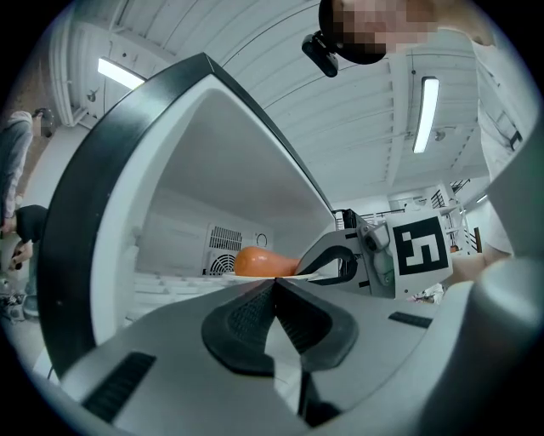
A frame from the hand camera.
what is distance of the surface at (306, 224) to the camera
A) 113.4 cm
B) 17.3 cm
C) 32.4 cm
D) 60.6 cm

C

Can you estimate how far the surface at (271, 217) is from the surface at (316, 217)?
A) 19.1 cm
B) 5.9 cm
C) 34.4 cm
D) 10.6 cm

D

Find the distance between the surface at (201, 208) and the camera.
A) 100.5 cm
B) 23.3 cm
C) 11.2 cm
D) 48.4 cm

B

